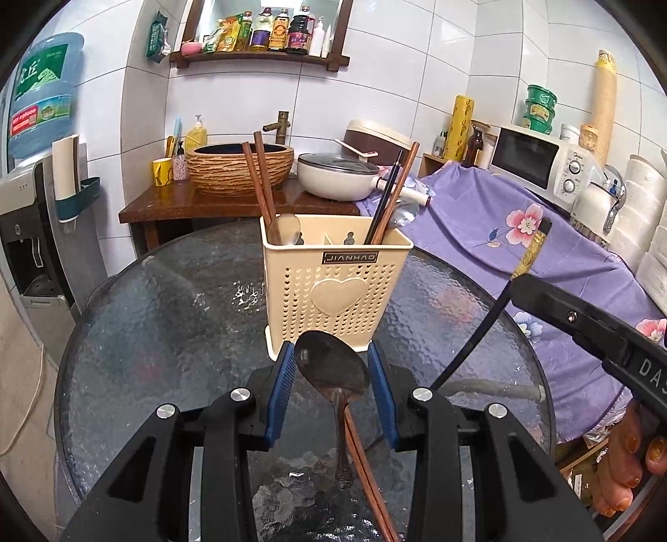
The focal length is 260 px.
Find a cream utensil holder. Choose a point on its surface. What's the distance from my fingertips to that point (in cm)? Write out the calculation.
Where the fingertips would meet: pixel (332, 347), depth ≈ 13.1 cm
Cream utensil holder: pixel (336, 288), depth ≈ 24.2 cm
Forward = object depth − fingertip depth = 24.2 − 13.1 = 11.1 cm
Right of the fingertips ≈ 0.3 cm
Down from the fingertips ≈ -2.8 cm
Straight-line distance = √(forward² + right² + down²) = √(11.1² + 0.3² + (-2.8)²) = 11.5 cm
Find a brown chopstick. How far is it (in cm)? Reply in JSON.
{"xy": [367, 467], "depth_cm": 19.2}
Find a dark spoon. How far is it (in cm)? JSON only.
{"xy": [332, 371], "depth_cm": 11.5}
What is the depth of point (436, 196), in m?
0.826
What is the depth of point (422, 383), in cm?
28.8
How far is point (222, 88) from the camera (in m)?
0.784
